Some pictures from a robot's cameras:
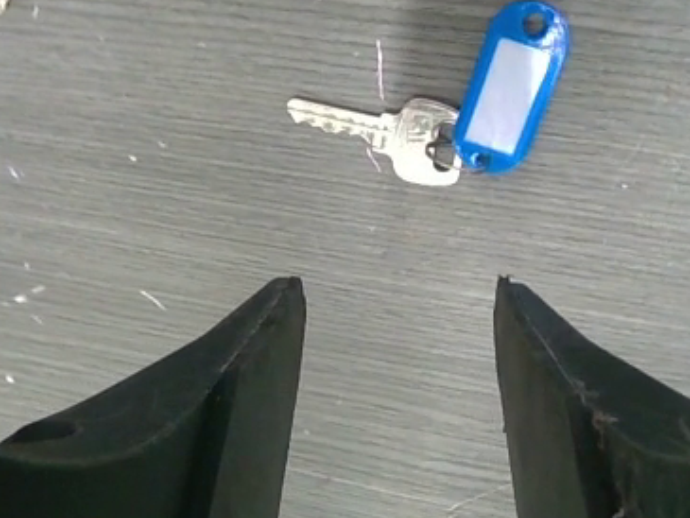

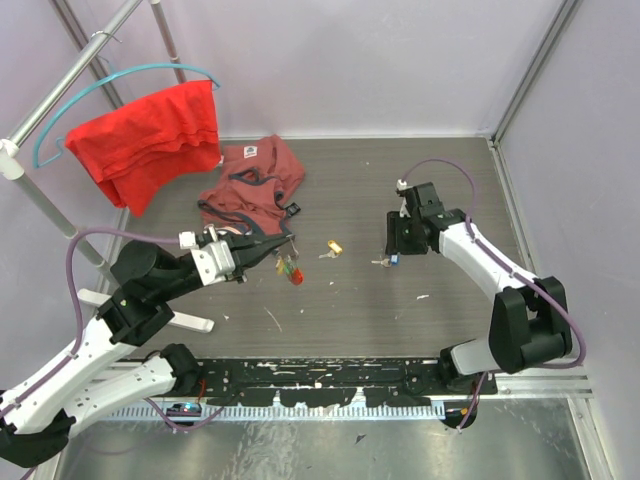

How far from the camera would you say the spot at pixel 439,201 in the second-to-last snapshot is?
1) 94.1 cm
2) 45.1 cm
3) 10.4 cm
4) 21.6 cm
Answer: 4
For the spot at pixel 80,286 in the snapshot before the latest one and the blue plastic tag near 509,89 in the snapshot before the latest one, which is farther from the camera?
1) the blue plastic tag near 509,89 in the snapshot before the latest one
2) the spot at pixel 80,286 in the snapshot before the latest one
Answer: 2
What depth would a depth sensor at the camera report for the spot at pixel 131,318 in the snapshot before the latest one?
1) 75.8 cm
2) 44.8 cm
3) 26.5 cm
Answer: 3
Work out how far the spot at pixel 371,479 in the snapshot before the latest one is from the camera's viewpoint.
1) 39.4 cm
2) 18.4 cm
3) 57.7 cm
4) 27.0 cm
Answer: 4
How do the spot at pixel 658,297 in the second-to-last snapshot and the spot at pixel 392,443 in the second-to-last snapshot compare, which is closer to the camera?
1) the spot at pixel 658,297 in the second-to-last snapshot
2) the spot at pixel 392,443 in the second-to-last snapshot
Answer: 1
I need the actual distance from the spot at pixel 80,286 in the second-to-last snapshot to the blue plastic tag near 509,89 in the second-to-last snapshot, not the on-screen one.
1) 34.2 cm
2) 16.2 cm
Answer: 2
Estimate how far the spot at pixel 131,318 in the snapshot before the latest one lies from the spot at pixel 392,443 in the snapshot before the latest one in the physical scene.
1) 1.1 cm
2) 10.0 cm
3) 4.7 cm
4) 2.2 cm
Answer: 2
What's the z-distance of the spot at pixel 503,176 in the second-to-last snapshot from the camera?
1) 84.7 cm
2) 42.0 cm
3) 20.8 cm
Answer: 3
